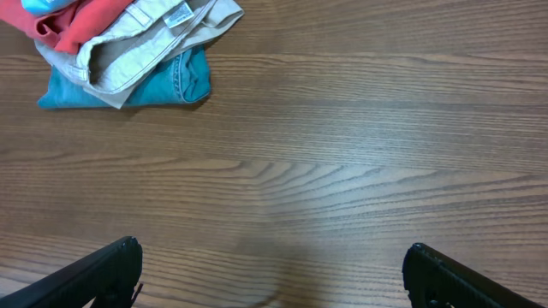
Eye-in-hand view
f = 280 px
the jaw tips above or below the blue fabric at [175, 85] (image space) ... below
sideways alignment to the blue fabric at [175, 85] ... left by 13.2 cm
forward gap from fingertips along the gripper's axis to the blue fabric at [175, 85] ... 30.1 cm
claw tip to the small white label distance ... 35.3 cm
